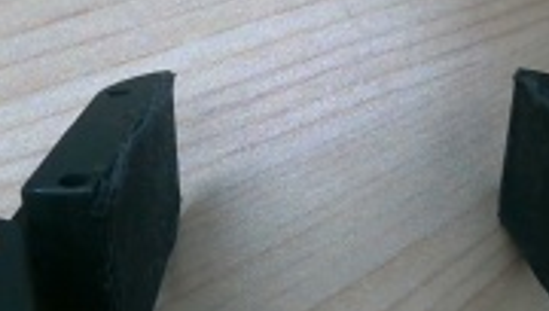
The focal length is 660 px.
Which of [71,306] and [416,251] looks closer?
[71,306]

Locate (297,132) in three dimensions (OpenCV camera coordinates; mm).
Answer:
(4, -4, 113)

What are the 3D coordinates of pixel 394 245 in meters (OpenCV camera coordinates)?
(0.019, 0.014, 0.104)

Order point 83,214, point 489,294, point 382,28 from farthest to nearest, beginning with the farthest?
point 382,28, point 489,294, point 83,214

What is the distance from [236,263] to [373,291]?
0.071ft

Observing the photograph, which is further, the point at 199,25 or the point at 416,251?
the point at 199,25

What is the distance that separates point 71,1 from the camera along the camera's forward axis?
128mm

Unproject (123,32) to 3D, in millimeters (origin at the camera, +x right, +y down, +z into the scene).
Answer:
(-28, -23, 124)

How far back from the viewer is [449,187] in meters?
0.107

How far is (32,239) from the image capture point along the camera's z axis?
69mm

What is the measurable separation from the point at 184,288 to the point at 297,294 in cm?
1.7

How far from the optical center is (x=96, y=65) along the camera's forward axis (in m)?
0.121

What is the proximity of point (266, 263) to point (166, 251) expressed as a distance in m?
0.020

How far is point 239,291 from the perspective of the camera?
0.337ft

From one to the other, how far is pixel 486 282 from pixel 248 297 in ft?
0.120

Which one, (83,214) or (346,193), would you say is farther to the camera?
(346,193)

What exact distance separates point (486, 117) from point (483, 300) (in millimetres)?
31

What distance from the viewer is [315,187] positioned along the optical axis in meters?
0.109

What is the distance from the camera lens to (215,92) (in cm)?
11.7

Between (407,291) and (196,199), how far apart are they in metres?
0.037

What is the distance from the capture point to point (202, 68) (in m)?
0.120

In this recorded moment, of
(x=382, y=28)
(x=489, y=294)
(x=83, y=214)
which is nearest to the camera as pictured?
(x=83, y=214)

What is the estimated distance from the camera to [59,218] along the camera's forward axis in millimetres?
67
